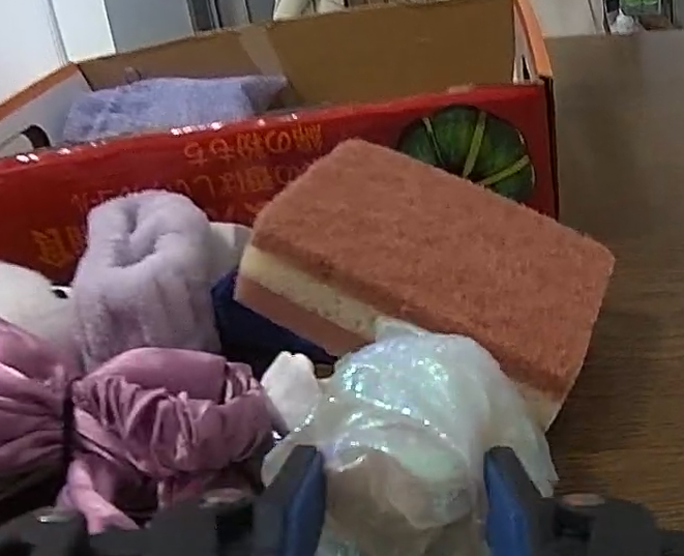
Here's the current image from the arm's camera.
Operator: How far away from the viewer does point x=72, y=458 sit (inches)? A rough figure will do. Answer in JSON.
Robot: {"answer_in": 8}
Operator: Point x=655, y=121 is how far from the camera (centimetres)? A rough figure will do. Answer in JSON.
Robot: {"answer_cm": 41}
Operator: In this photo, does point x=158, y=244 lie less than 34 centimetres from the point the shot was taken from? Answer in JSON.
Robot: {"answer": true}
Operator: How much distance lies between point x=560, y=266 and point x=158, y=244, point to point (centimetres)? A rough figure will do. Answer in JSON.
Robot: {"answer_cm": 13}
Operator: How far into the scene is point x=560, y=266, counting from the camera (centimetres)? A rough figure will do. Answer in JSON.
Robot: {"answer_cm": 22}
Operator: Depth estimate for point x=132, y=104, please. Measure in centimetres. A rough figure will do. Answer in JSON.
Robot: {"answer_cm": 49}
